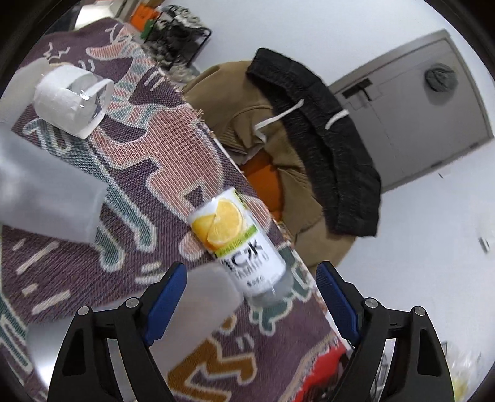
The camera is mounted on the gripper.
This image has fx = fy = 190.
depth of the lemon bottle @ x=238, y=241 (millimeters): 177
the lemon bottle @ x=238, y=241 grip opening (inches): 2.1
